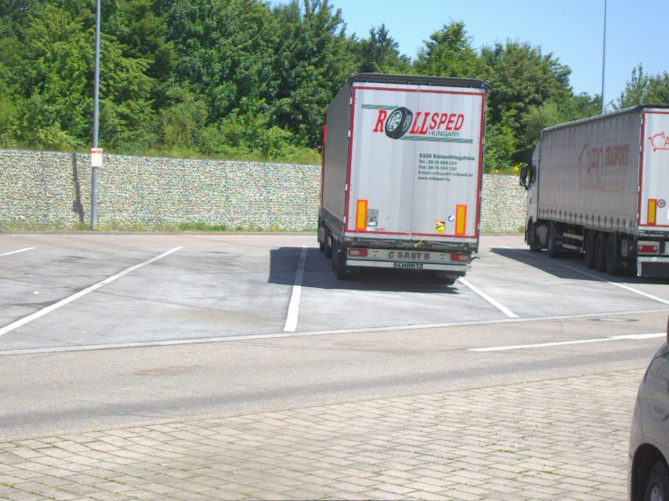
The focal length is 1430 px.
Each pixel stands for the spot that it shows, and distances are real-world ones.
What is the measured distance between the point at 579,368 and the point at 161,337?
575 cm

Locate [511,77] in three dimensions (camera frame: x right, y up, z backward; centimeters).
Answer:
(894, 870, -7224)

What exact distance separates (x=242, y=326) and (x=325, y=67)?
136 feet

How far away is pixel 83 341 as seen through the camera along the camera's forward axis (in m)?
17.0

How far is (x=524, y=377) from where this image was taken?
1357 centimetres

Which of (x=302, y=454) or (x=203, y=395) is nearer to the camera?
(x=302, y=454)

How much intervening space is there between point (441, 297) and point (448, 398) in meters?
15.1

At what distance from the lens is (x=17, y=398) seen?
11.5 meters

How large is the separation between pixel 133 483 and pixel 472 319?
49.2ft

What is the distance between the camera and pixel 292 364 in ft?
47.9

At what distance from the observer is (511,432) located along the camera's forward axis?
940cm

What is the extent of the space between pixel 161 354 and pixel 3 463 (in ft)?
25.6

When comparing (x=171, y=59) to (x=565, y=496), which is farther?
(x=171, y=59)

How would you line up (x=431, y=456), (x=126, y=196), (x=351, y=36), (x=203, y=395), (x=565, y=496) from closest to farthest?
(x=565, y=496)
(x=431, y=456)
(x=203, y=395)
(x=126, y=196)
(x=351, y=36)

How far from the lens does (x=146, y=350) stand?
16.2 m

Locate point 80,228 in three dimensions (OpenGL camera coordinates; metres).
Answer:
(-8.24, 0.71, -46.30)

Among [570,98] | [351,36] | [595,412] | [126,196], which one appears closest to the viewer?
[595,412]

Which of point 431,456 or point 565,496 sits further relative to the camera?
point 431,456

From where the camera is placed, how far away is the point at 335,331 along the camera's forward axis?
1930cm

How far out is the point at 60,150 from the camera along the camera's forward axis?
4772cm

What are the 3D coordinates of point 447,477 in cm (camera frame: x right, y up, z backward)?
(62, -124, -786)

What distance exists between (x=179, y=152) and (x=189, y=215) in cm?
318

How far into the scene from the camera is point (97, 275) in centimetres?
2724
